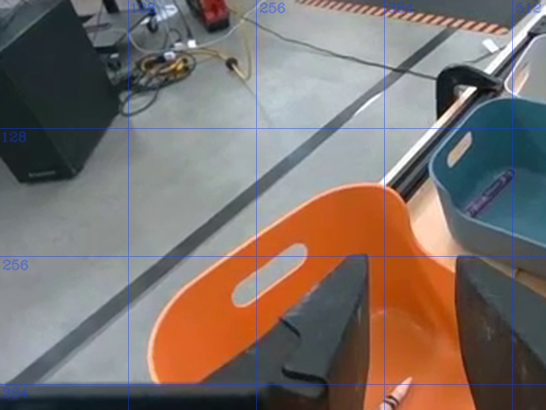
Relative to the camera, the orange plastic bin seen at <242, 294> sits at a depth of 0.36 m.
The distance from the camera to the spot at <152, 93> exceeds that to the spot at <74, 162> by 0.46 m.
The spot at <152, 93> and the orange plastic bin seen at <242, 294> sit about 2.60 m from each other.
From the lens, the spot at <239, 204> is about 1.95 m away.
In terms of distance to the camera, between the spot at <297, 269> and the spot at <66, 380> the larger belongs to the spot at <66, 380>.
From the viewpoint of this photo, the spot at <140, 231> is 1.98 m away.
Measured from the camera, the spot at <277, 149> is 2.16 m away.
